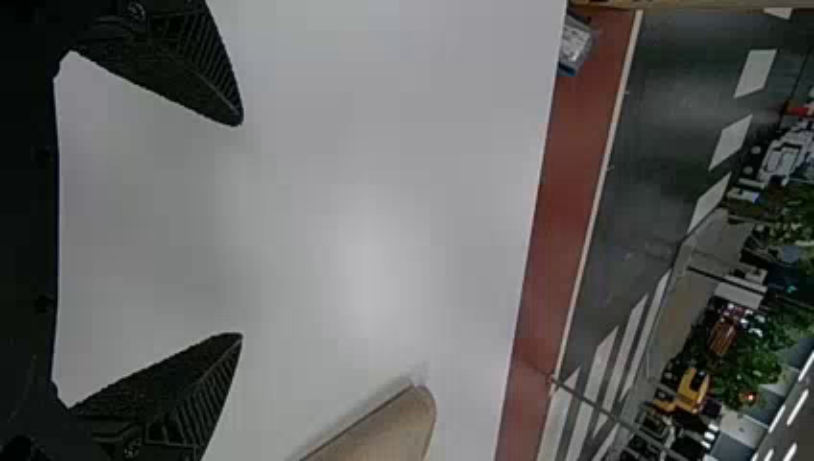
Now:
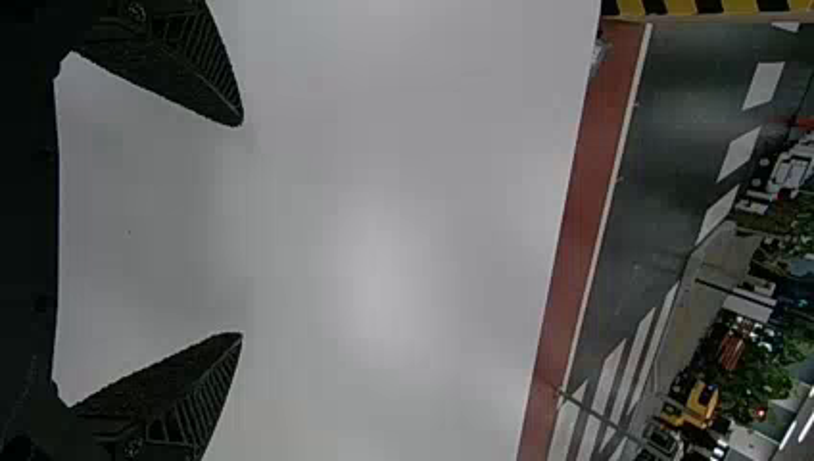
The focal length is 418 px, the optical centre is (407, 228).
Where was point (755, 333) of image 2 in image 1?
[746, 319]
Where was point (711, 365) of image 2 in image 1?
[702, 352]
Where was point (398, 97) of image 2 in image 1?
[351, 77]
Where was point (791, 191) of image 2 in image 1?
[782, 178]
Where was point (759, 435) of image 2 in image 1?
[749, 419]
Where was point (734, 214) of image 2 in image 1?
[726, 202]
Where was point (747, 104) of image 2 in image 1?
[739, 92]
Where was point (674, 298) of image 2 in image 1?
[666, 286]
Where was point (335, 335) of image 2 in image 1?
[295, 319]
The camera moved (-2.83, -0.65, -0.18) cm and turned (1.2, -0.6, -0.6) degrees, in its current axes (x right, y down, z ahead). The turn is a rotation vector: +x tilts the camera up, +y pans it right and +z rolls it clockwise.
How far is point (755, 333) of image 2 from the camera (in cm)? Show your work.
Match in image 1: (746, 319)
Lens distortion: small
Without the rotation = (746, 319) rotated by (-1.2, 0.6, 0.6) degrees = (754, 333)
Parallax in x = 754 - 755 = -1 px, too small to triangulate
Estimated depth ~ 920.7 cm
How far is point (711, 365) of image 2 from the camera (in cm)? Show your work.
Match in image 1: (702, 352)
Lens distortion: small
Without the rotation = (702, 352) rotated by (-1.2, 0.6, 0.6) degrees = (709, 366)
Parallax in x = 709 - 711 = -2 px, too small to triangulate
Estimated depth ~ 892.2 cm
